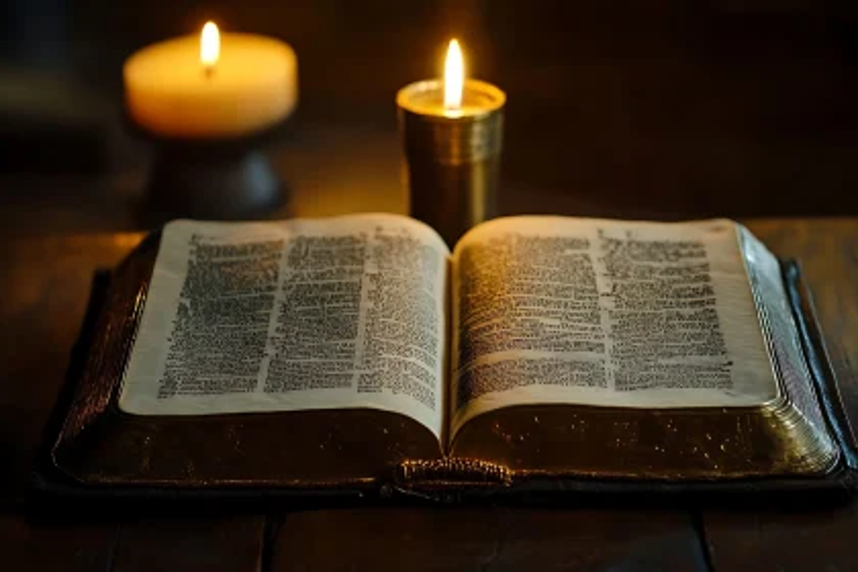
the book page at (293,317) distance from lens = 76.5 cm
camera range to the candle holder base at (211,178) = 97.4 cm
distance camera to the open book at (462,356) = 74.6 cm
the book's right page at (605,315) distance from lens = 76.4 cm
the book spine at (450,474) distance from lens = 69.8 cm
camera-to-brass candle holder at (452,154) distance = 84.7 cm
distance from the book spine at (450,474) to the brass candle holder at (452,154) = 20.2 cm
